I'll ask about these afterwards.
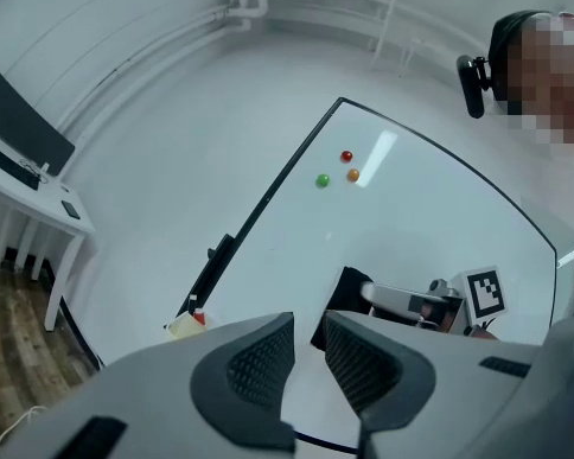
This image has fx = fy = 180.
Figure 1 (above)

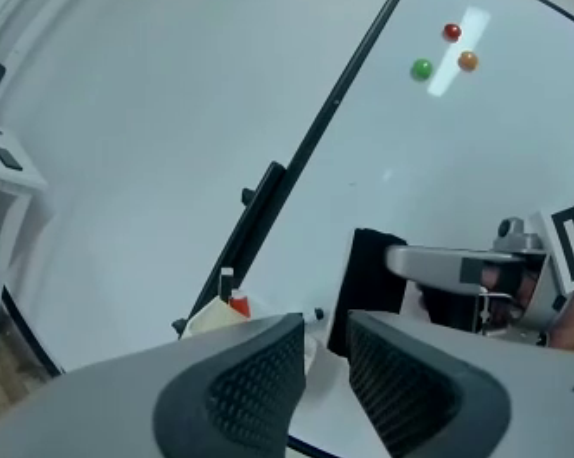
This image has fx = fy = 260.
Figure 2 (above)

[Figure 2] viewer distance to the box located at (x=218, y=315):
0.277 m
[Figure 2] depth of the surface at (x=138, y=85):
0.415 m
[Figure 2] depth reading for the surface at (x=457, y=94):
0.291 m
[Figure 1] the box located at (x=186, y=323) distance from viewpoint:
0.286 m
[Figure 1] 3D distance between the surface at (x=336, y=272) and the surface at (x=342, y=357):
0.275 m
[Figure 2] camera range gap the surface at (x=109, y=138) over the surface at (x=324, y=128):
0.086 m
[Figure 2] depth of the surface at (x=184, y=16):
0.412 m
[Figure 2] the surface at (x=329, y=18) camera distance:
0.342 m
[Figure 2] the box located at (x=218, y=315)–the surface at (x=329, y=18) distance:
0.464 m
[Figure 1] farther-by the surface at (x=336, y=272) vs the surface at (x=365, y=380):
0.288 m
